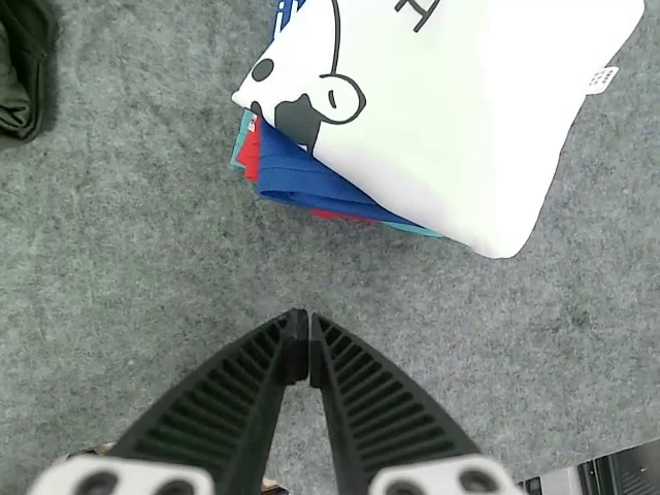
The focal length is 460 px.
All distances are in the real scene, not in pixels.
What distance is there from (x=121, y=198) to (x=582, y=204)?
0.932 ft

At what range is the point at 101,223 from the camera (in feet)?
0.818

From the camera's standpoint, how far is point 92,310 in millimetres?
251

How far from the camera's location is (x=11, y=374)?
0.246 meters

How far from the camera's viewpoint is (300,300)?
275 mm

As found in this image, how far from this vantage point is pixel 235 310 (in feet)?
0.876

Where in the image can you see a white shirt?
[464,93]

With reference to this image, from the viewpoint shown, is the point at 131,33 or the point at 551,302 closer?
the point at 131,33

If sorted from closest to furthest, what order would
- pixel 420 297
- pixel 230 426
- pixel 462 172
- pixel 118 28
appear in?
pixel 230 426, pixel 462 172, pixel 118 28, pixel 420 297

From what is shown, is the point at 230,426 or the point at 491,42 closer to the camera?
the point at 230,426

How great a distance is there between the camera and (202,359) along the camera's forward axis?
265 mm

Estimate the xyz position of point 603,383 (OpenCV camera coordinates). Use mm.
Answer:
(182, 93, 323)

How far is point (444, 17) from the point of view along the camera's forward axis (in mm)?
225

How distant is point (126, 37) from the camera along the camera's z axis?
24.5 centimetres

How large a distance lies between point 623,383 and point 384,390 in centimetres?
30.0

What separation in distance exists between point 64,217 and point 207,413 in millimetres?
203

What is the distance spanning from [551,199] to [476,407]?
14.4 cm

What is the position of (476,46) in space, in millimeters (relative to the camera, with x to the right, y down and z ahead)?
(64, -95, 219)
